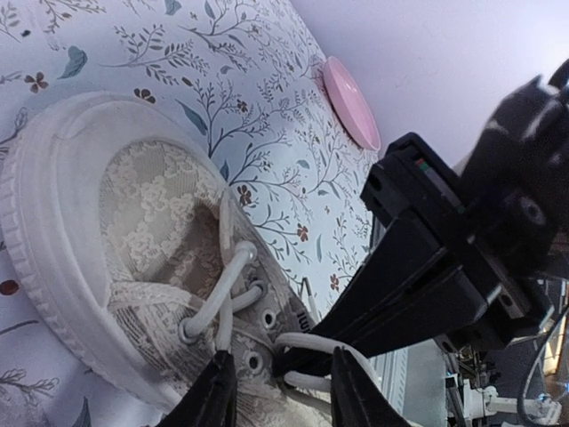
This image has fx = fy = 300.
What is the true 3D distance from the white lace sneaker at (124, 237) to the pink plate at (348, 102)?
55.7 cm
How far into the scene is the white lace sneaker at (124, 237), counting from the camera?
8.9 cm
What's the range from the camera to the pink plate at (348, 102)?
56.7 cm
